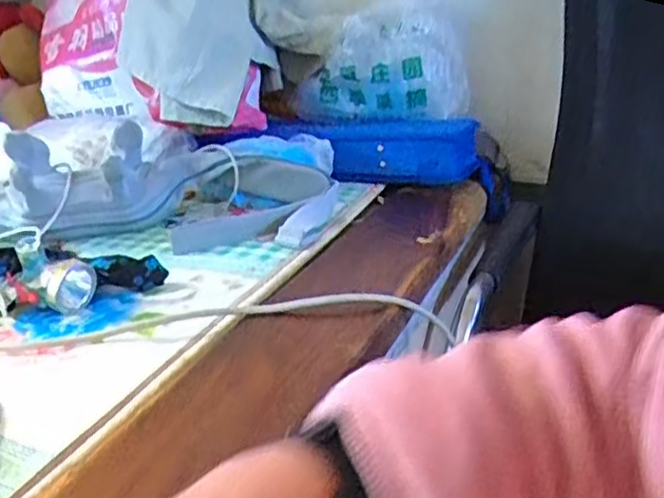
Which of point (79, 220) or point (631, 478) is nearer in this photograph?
point (631, 478)

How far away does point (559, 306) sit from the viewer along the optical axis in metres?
1.14

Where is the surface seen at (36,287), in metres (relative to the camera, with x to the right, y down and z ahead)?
(-0.264, 0.034, 0.626)

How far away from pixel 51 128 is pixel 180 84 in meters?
0.19

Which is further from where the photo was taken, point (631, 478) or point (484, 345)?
point (484, 345)

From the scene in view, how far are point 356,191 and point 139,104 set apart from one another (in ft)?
1.17

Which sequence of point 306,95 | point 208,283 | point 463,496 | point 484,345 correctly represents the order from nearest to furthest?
point 463,496, point 484,345, point 208,283, point 306,95

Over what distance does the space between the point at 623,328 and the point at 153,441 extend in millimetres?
286

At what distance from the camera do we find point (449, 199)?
96.7 centimetres

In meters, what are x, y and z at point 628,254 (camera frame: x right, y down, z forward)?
(0.438, 0.008, 1.063)

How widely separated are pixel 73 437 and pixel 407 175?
0.62 m

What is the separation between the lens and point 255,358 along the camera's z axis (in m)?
0.54

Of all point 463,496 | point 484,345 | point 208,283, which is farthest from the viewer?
point 208,283

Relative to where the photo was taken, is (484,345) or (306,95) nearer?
(484,345)

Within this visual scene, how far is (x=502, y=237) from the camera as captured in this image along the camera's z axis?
99.5cm

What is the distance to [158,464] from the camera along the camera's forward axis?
17.01 inches

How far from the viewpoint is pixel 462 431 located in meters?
0.29

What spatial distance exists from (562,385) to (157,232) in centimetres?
62.8

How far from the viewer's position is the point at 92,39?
1.06m

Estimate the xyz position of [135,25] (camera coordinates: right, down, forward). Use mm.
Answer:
(-282, -321, 1012)

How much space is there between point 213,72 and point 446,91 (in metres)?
0.35

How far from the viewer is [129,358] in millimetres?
557

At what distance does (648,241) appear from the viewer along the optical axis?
1.06 meters
